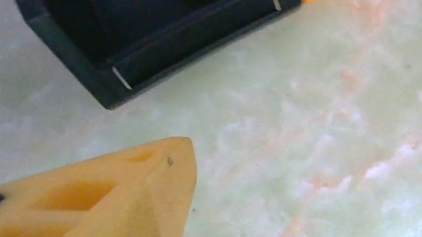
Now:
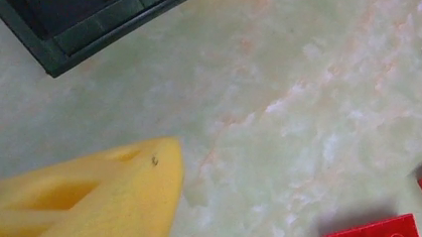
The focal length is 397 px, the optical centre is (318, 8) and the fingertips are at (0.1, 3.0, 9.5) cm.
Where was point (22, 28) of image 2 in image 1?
[70, 49]
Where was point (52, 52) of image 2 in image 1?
[110, 82]
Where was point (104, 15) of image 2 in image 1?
[180, 34]
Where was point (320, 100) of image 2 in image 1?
out of view
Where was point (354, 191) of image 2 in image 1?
out of view
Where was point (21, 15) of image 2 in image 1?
[65, 29]
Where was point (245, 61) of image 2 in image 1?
[345, 102]
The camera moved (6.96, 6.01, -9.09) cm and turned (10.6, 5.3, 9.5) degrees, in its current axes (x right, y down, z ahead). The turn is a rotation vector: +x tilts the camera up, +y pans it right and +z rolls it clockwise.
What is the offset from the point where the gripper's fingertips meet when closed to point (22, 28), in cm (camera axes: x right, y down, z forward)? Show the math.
Same point in image 1: (70, 49)
Lens distortion: small
Without the rotation = (70, 49) rotated by (-10.6, -5.3, -9.5) degrees = (20, 180)
Disparity in y = 180 - 28 = 152 px
Pixels from centre = 180 - 8 = 172 px
Depth = (focal length * move down - pixels from centre * move ahead) / disparity = (397 * 6.01 - 172 * (-9.09)) / 152 = (2385.97 - (-1563.48)) / 152 = 3949.45 / 152 = 26.0 cm
Right of the camera ~ -19.6 cm
Down from the camera ~ 1.3 cm
Offset = (right, down, depth) - fingertips = (-19.6, 1.3, 26.0) - (0.1, 3.0, 9.5) = (-19.7, -1.7, 16.5) cm
If I closed now, would that point be between the fingertips? no
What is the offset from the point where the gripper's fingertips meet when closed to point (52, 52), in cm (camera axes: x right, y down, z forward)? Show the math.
Same point in image 1: (110, 82)
Lens distortion: small
Without the rotation = (110, 82) rotated by (-10.6, -5.3, -9.5) degrees = (69, 210)
Disparity in y = 210 - 52 = 158 px
Pixels from centre = 210 - 8 = 202 px
Depth = (focal length * move down - pixels from centre * move ahead) / disparity = (397 * 6.01 - 202 * (-9.09)) / 158 = (2385.97 - (-1836.18)) / 158 = 4222.15 / 158 = 26.7 cm
Right of the camera = (x - centre x) * depth / focal length = (52 - 318) * 26.7 / 397 = -17.9 cm
Down from the camera = (y - centre y) * depth / focal length = (52 - 8) * 26.7 / 397 = 3.0 cm
Offset = (right, down, depth) - fingertips = (-17.9, 3.0, 26.7) - (0.1, 3.0, 9.5) = (-18.0, 0.0, 17.2) cm
If I closed now, would that point be between the fingertips? no
